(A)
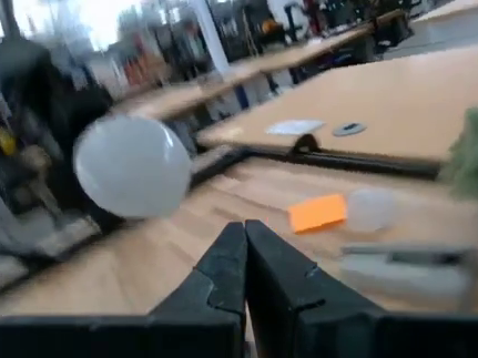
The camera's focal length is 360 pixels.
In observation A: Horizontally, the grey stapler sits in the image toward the right.
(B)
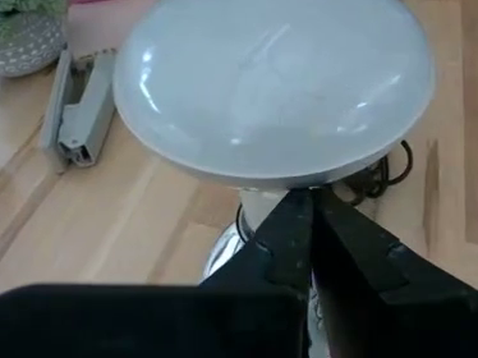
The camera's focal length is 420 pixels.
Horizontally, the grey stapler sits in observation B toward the left.
